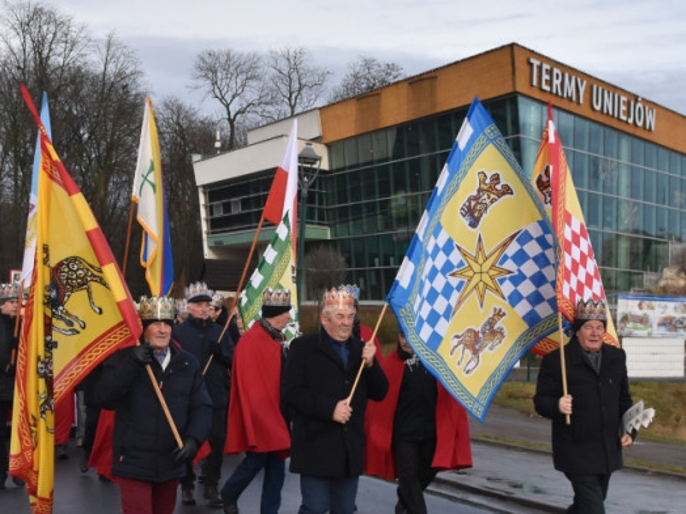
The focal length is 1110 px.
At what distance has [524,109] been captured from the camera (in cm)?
4772

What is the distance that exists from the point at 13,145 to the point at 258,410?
4750 cm

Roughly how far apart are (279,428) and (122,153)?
47288 mm

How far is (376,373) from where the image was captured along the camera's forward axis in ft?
24.9

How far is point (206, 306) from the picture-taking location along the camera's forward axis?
35.9 feet

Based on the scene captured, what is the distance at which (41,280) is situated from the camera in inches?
266

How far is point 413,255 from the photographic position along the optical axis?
8401 mm

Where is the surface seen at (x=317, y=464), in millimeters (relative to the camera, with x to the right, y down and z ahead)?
(-166, 1333, 7161)

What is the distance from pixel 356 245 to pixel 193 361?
52.4 meters

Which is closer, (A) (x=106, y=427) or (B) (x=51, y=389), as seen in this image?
(B) (x=51, y=389)

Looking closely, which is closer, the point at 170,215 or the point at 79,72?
the point at 79,72

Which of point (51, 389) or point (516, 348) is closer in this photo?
point (51, 389)

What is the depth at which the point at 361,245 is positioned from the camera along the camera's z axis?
59.1 meters

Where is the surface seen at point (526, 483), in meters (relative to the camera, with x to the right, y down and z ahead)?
(1.98, 2.45, 12.28)

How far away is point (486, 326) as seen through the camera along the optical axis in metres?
8.63

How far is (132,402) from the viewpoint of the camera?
6849 millimetres

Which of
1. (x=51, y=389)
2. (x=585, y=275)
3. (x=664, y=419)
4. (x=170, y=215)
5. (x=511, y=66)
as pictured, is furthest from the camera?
(x=170, y=215)

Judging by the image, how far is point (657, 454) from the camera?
1557 cm

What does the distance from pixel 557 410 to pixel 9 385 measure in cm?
651

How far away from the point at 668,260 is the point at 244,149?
2327 centimetres

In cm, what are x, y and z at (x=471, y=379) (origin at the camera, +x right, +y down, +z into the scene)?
(97, 93, 852)

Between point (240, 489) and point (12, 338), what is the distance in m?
3.27

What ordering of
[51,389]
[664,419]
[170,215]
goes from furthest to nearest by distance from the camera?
[170,215] > [664,419] > [51,389]
